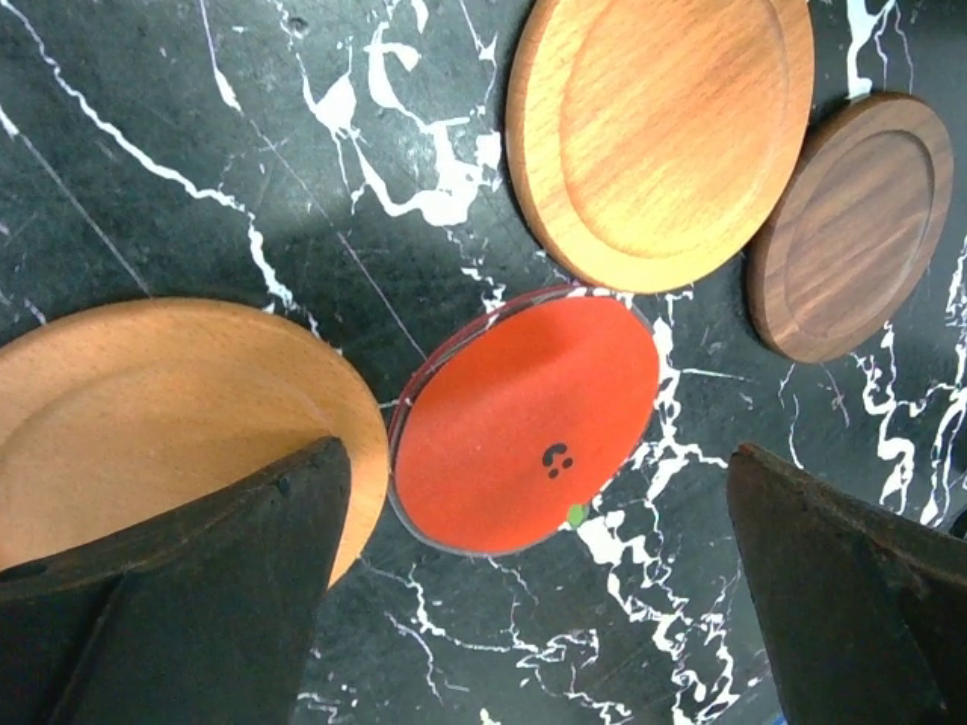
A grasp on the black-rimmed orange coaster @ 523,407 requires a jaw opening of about 9 cm.
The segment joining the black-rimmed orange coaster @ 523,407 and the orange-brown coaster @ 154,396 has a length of 9 cm.
